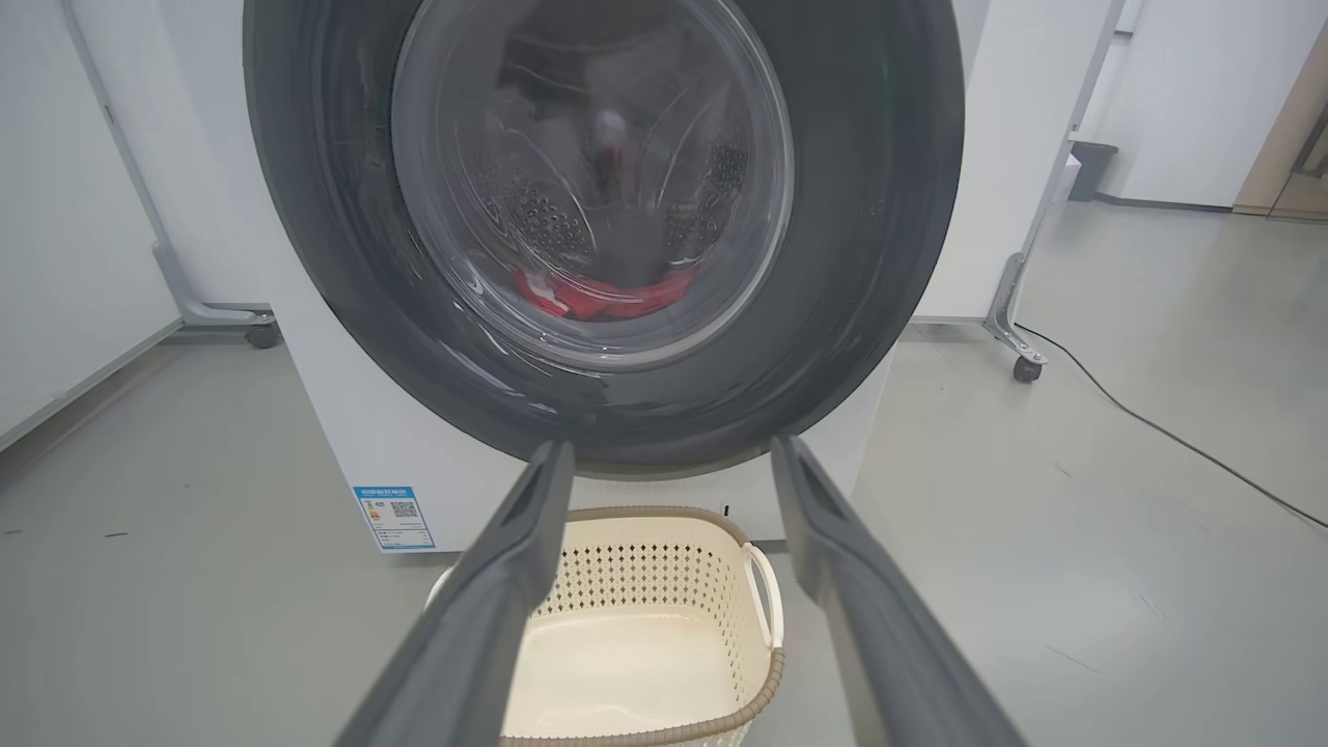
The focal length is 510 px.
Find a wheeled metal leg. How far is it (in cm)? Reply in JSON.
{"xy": [998, 325], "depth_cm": 110.8}
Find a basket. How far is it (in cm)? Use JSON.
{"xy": [652, 644], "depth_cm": 53.1}
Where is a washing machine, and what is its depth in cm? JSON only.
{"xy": [610, 193], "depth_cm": 45.4}
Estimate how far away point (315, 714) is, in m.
0.475
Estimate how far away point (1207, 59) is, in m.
2.000
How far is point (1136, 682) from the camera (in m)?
0.508
